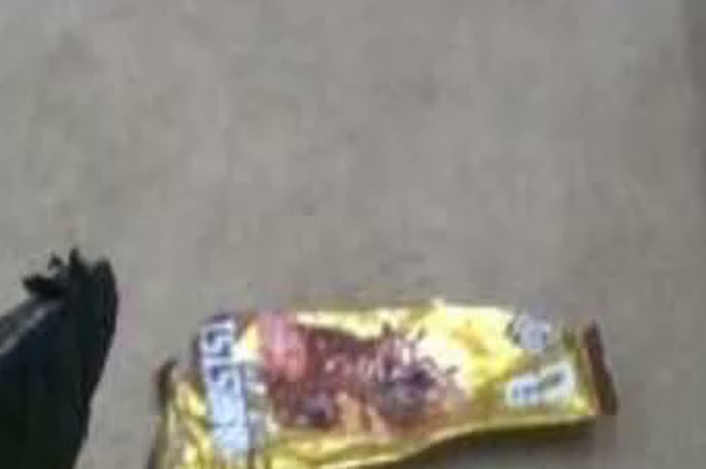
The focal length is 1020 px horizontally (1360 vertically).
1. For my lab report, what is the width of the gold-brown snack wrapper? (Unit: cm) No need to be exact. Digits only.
7
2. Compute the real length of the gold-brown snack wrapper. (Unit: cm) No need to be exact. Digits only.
20
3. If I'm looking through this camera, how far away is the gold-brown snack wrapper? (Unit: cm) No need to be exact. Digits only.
45
